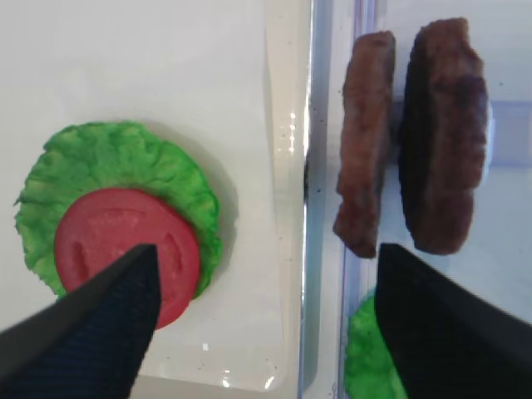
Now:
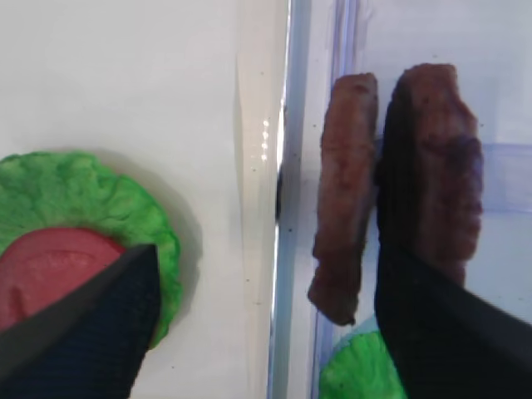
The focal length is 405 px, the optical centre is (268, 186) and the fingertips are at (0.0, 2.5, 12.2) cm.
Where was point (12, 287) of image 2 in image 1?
[75, 242]
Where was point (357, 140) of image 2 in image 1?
[375, 86]
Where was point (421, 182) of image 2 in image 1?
[432, 121]
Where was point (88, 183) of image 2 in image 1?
[137, 149]
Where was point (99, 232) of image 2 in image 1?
[148, 192]
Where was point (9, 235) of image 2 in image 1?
[69, 198]
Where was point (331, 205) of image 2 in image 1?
[352, 145]
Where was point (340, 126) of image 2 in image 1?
[360, 76]
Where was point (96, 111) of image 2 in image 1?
[141, 85]
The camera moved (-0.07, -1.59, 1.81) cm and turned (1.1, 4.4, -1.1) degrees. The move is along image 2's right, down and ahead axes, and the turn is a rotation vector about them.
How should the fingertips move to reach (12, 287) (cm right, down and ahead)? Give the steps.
Same point in image 1: (75, 242)
Lens distortion: small
Without the rotation = (75, 242) rotated by (-1.1, -4.4, 1.1) degrees = (33, 248)
Parallax in y = 248 - 287 = -39 px
Pixels from centre = 248 - 186 = 62 px
Depth = (focal length · move down - pixels from centre · move ahead) / parallax = (405 · (-1.59) - 62 · 1.81) / (-39) = (-643.95 - 112.22) / (-39) = -756.17 / (-39) = 19.4 cm
Right of the camera ≈ -12.1 cm
Down from the camera ≈ 4.8 cm
Offset = (right, down, depth) - fingertips = (-12.1, 4.8, 19.4) - (0.0, 2.5, 12.2) = (-12.1, 2.3, 7.2) cm
Would the fingertips close on that exact spot? no
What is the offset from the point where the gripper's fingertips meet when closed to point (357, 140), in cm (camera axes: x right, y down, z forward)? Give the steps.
Same point in image 1: (375, 86)
Lens distortion: small
Without the rotation = (375, 86) rotated by (-1.1, -4.4, 1.1) degrees = (344, 98)
Parallax in y = 98 - 140 = -42 px
Pixels from centre = 98 - 186 = -88 px
Depth = (focal length · move down - pixels from centre · move ahead) / parallax = (405 · (-1.59) - (-88) · 1.81) / (-42) = (-643.95 - (-159.28)) / (-42) = -484.67 / (-42) = 11.5 cm
Right of the camera = (x - centre x) · depth / focal length = (357 - 268) · 11.5 / 405 = 2.5 cm
Down from the camera = (y - centre y) · depth / focal length = (140 - 186) · 11.5 / 405 = -1.3 cm
Offset = (right, down, depth) - fingertips = (2.5, -1.3, 11.5) - (0.0, 2.5, 12.2) = (2.5, -3.8, -0.7) cm
Would the fingertips close on that exact spot? no
